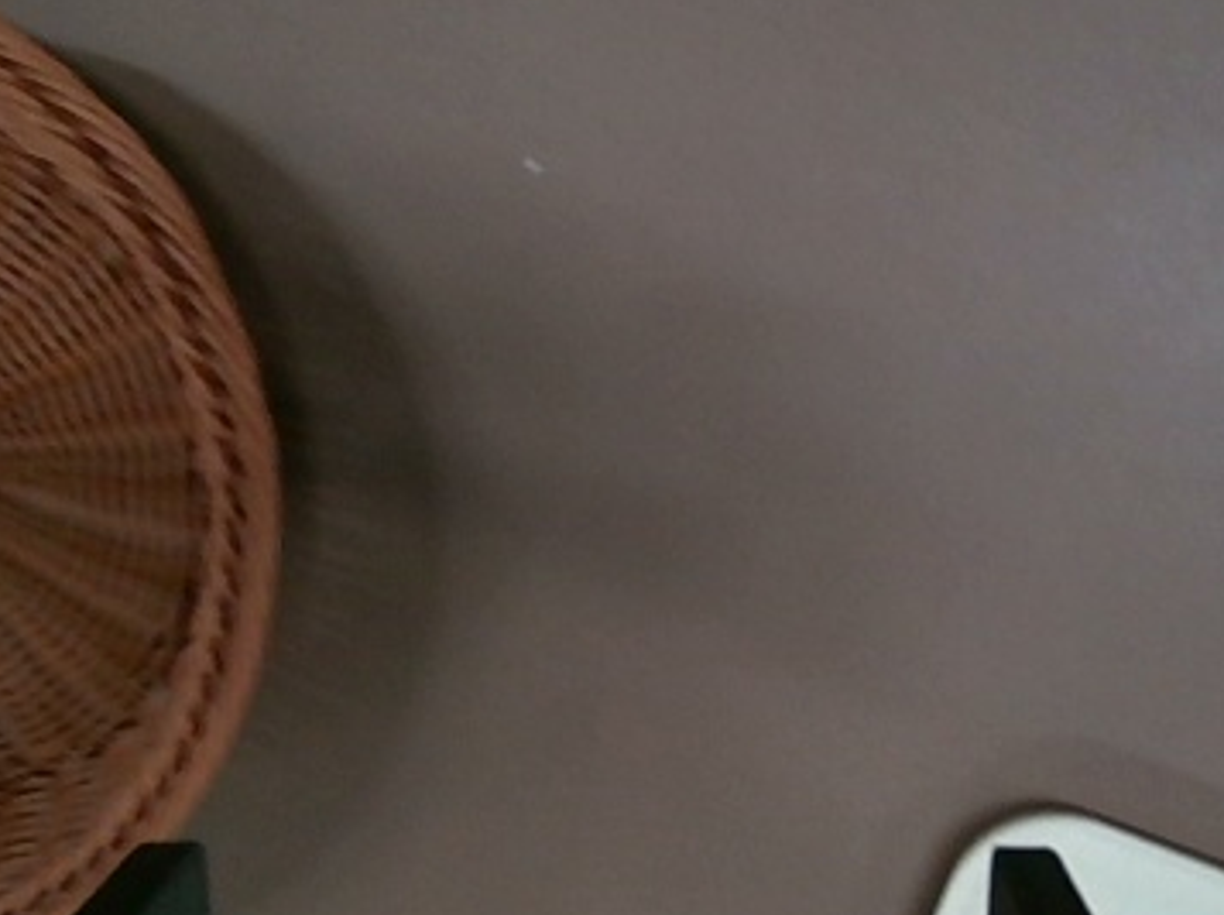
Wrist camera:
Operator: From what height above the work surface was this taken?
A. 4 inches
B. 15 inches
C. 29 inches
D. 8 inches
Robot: B. 15 inches
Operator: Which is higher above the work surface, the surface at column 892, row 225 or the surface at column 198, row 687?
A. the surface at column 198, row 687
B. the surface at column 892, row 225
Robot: A. the surface at column 198, row 687
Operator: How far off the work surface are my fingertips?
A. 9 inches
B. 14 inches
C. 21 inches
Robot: A. 9 inches
